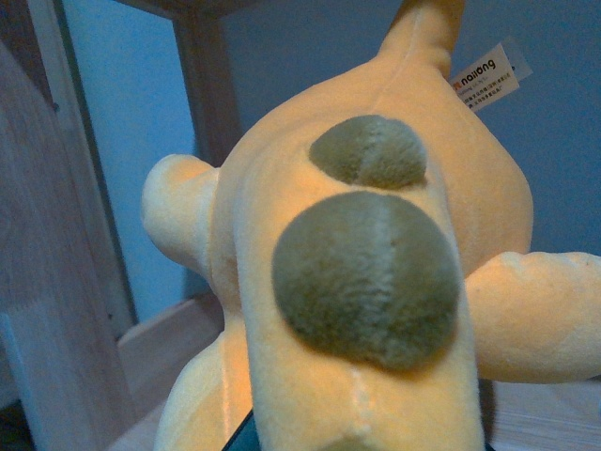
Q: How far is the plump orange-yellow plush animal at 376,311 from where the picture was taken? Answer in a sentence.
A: The plump orange-yellow plush animal at 376,311 appears at a camera distance of 5.3 cm.
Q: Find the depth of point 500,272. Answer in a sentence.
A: The estimated depth of point 500,272 from the camera is 11.2 cm.
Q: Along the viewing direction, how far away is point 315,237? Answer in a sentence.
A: Seen from the camera, point 315,237 lies at a depth of 5.8 cm.
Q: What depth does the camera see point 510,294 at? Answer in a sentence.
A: The distance from the camera to point 510,294 is 10.7 cm.
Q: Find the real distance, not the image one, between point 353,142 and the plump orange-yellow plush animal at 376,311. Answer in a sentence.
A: The Euclidean distance from point 353,142 to the plump orange-yellow plush animal at 376,311 measures 3.0 cm.
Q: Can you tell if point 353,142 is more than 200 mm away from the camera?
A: No.
